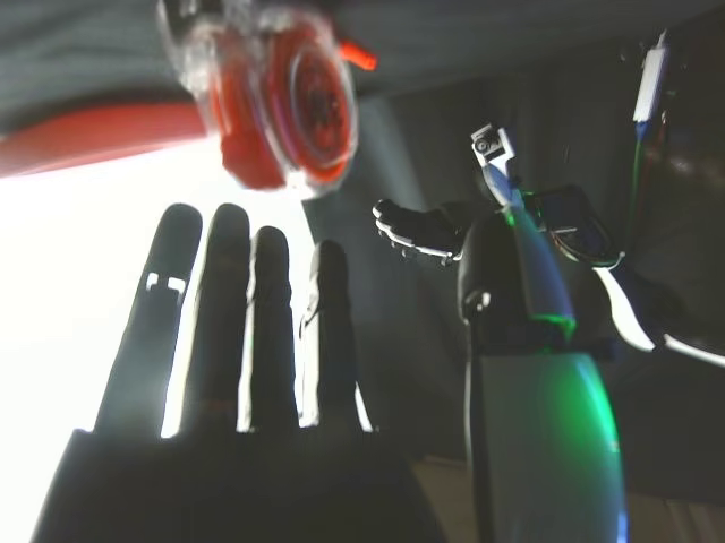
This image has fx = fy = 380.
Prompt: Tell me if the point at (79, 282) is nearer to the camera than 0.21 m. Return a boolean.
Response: false

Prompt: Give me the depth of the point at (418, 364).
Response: roughly 0.906 m

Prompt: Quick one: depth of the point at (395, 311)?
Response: roughly 0.857 m

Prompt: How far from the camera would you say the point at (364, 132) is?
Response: roughly 0.699 m

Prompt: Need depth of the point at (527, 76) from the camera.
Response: roughly 0.609 m

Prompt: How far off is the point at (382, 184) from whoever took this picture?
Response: roughly 0.735 m

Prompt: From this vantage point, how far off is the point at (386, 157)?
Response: roughly 0.708 m

